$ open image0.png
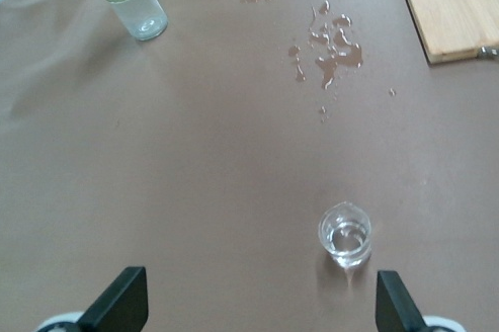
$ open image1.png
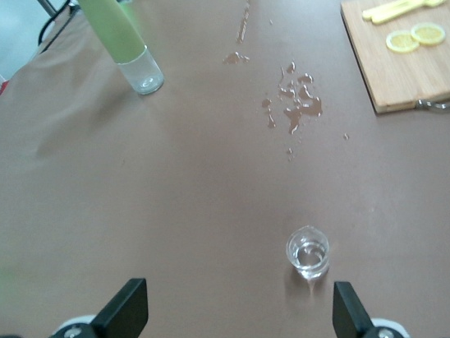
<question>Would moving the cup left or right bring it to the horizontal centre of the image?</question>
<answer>left</answer>
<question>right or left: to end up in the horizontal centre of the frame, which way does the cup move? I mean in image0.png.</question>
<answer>left</answer>
